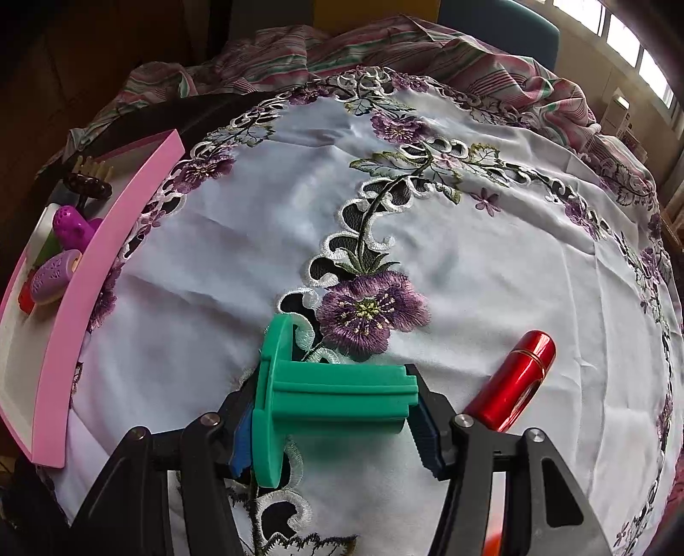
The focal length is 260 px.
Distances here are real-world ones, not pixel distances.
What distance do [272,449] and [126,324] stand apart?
11.9 cm

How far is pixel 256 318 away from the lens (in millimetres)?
131

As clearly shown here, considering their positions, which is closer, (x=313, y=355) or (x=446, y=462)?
(x=446, y=462)

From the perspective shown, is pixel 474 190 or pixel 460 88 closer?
pixel 474 190

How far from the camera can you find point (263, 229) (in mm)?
159

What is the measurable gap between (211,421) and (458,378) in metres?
0.114

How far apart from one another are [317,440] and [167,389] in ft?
0.266

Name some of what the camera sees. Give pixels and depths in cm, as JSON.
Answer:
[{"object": "embroidered white cloth", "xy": [470, 257], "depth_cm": 15.7}, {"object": "red metal tube", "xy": [513, 381], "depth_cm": 9.9}]

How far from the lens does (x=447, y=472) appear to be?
0.063 m

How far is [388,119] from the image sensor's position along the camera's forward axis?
23.4cm

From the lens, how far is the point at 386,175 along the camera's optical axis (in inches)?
7.43

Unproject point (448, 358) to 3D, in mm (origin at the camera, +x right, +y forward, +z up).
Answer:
(58, 126, -31)

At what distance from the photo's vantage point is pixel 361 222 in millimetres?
166

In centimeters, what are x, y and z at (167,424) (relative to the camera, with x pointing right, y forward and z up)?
(-8.6, 10.2, -6.4)

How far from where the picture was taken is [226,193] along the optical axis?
17.6 cm

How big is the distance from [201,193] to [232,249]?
71 mm

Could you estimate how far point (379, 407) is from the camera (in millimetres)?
87

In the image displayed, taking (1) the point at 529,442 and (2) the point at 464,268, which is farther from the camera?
(2) the point at 464,268
